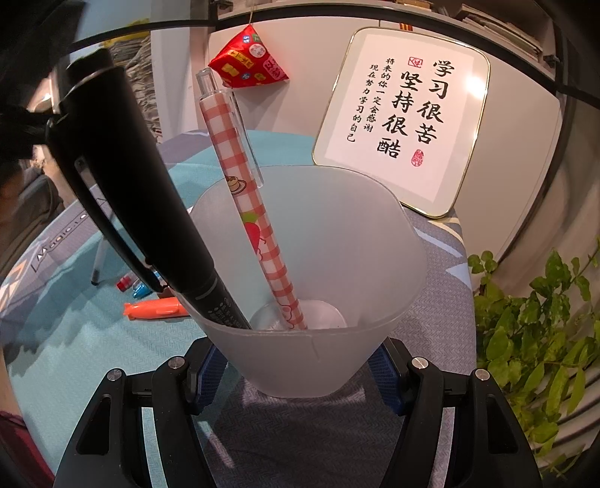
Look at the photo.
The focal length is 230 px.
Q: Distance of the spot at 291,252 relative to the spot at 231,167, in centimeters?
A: 6.4 centimeters
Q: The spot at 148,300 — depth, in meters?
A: Somewhere near 0.137 meters.
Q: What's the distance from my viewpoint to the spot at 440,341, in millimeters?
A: I'd say 129 millimeters.
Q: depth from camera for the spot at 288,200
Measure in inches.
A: Approximately 4.2 inches.
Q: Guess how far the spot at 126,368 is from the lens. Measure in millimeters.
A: Its depth is about 108 millimeters.
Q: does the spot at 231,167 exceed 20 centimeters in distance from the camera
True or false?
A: false
